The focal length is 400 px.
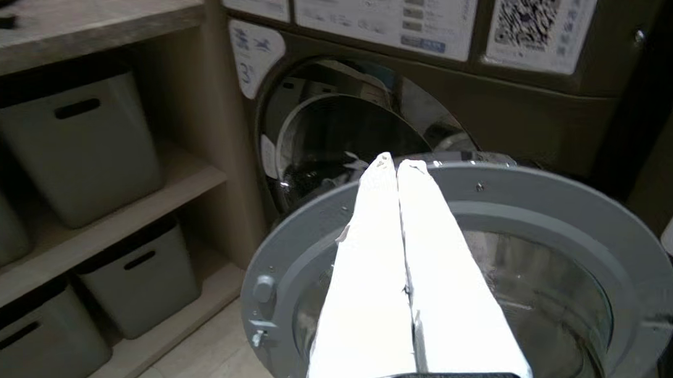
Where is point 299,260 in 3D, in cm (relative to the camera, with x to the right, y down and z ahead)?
(-4.0, 7.7, 43.9)

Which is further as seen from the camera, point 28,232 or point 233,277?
point 233,277

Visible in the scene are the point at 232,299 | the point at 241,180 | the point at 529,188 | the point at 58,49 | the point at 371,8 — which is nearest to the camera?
the point at 529,188

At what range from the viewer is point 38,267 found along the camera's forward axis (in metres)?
0.841

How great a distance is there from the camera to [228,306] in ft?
4.270

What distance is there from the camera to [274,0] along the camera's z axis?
624 millimetres

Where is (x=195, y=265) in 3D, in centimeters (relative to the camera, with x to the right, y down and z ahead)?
(-47.7, 25.9, 139.0)

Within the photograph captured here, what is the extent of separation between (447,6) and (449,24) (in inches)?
0.77

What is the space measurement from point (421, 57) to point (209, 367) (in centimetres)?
103.3

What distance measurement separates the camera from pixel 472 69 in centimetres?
47.7

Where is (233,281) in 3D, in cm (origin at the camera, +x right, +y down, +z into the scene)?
(-33.2, 30.0, 132.3)

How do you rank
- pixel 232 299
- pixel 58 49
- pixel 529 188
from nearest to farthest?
pixel 529 188 < pixel 58 49 < pixel 232 299

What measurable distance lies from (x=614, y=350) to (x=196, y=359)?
3.486ft

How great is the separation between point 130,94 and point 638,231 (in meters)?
0.900

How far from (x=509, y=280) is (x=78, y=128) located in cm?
82.9

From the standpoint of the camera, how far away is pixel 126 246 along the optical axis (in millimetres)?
1044

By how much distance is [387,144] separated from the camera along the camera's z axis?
626 millimetres

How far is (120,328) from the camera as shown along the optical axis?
1.140 meters

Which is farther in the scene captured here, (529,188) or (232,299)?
(232,299)

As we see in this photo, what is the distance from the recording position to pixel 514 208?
0.353 m

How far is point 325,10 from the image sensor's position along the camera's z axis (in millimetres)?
566

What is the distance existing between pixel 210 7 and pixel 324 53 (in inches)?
12.34

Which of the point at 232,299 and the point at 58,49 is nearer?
the point at 58,49
